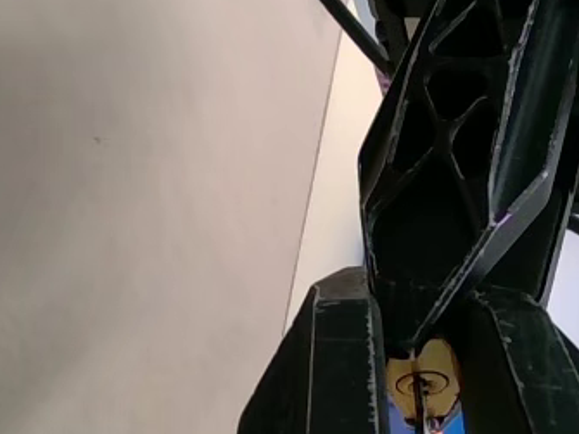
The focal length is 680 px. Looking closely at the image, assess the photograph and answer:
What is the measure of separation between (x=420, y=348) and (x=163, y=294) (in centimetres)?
19.0

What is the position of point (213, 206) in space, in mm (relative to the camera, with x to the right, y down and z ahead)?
(-33, -4, 309)

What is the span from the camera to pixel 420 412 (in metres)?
0.085

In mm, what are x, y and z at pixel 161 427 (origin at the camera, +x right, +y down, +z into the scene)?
(-45, 76, 244)

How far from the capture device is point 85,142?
0.231 meters

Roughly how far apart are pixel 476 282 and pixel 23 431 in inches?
5.70

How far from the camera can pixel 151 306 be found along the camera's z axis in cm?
25.1

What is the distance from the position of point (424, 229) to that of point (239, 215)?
253 mm

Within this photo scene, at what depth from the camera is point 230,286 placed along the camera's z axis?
0.314 metres

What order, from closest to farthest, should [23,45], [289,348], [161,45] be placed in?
[289,348] → [23,45] → [161,45]

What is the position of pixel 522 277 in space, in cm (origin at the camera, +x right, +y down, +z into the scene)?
(4.1, 1.1, 11.7)

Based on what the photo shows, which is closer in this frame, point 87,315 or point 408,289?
point 408,289

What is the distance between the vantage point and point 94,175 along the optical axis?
0.233 m

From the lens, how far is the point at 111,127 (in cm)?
24.6

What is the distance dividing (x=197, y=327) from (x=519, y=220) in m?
0.210

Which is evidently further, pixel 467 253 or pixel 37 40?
pixel 37 40

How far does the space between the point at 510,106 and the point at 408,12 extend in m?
0.046

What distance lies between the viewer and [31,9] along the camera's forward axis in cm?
21.6

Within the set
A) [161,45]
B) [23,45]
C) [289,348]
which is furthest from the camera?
[161,45]

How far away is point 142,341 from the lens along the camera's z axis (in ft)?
0.798

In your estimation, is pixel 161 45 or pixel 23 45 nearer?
pixel 23 45

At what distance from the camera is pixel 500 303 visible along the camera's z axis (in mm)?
81

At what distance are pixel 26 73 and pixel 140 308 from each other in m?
0.086
